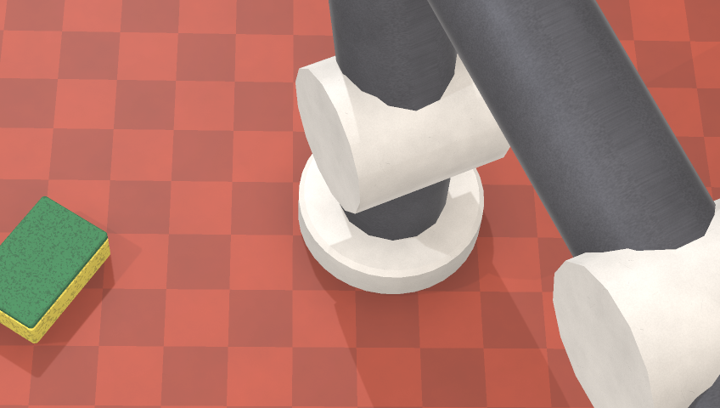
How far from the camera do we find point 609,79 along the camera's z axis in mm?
919

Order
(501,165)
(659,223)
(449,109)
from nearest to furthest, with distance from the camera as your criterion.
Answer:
(659,223)
(449,109)
(501,165)

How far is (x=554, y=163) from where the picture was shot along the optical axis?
3.020 ft

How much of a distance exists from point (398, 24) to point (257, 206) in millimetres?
275

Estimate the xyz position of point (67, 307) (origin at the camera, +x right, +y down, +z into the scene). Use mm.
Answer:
(-220, 77, 1249)

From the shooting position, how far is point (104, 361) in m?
1.228

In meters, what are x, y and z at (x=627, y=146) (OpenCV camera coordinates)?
(0.146, -0.031, 0.909)

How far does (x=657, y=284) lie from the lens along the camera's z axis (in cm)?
88.1

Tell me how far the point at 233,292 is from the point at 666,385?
1.530 feet

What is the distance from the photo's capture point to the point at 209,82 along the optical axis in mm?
1358

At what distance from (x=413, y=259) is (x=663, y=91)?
0.929 ft

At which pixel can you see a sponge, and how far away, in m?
(47, 266), 1.229 m

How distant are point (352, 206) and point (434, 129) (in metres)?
0.082

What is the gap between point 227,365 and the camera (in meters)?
1.232

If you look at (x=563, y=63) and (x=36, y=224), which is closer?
(x=563, y=63)

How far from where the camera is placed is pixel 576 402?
4.038 feet

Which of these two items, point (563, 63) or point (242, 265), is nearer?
point (563, 63)

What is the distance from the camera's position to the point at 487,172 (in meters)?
1.328
